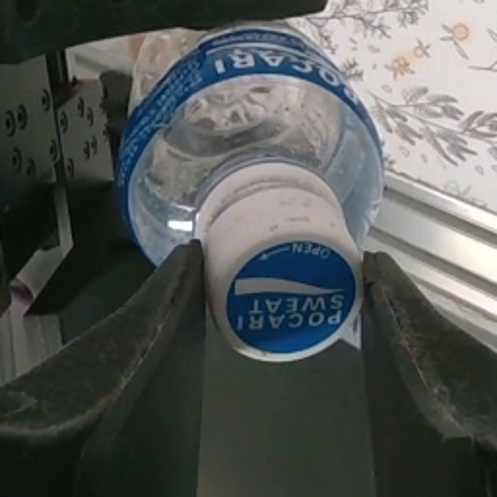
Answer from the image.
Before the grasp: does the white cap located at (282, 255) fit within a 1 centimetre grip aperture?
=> No
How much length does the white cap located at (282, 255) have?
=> That's around 3.8 centimetres.
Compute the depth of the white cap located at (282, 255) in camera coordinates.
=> 13.3 centimetres or so.
